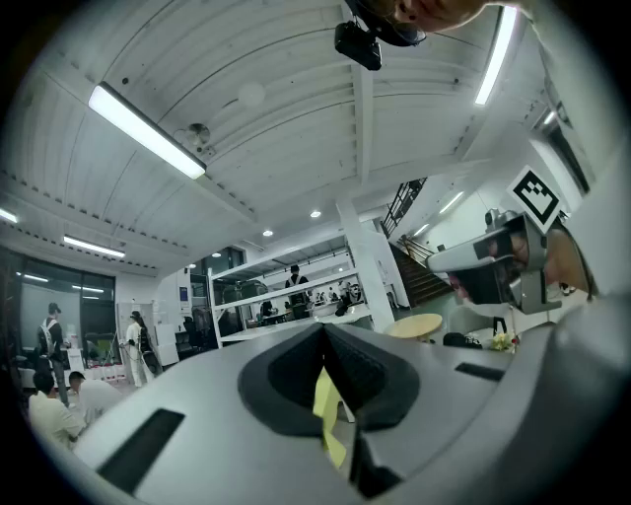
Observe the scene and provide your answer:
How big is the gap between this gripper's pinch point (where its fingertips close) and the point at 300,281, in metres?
3.014

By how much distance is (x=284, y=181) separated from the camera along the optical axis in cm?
199.6

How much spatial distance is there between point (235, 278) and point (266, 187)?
4.915ft

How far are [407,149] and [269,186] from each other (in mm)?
2178

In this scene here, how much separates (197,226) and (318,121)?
2554 millimetres

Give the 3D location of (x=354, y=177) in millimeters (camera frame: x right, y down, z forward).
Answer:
(596, -1230, 2254)

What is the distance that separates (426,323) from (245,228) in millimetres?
2967

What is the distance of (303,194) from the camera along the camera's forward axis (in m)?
2.378

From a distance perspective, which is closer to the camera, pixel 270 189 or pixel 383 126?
pixel 383 126

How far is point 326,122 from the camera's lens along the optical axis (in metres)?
1.295

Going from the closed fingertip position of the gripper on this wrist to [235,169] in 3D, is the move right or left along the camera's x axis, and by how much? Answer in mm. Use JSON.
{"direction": "left", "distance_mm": 1009}

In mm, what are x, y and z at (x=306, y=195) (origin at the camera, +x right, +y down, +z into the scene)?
(-198, -931, 2368)

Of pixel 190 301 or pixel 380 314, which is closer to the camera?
pixel 380 314

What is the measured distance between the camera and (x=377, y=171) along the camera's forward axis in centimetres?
218.9

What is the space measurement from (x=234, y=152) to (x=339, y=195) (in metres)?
1.559

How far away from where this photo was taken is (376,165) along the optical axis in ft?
6.780

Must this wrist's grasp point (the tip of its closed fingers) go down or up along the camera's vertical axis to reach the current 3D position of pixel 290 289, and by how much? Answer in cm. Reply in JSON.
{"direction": "down", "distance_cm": 34.6}

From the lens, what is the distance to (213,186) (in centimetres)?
153.5

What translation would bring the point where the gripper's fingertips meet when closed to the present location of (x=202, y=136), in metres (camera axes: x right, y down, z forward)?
(-0.838, -0.884, 0.634)

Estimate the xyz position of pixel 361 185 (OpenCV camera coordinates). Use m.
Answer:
(0.693, -1.060, 2.221)

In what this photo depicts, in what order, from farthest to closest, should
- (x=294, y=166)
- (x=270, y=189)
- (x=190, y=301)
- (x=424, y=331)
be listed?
(x=190, y=301), (x=270, y=189), (x=294, y=166), (x=424, y=331)

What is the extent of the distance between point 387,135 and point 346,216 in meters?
1.255

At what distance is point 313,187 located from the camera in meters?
2.277

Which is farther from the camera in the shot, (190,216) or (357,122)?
(190,216)

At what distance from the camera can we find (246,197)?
6.752 feet

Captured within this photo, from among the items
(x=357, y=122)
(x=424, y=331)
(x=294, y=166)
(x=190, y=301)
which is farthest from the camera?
(x=190, y=301)

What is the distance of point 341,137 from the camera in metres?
1.513
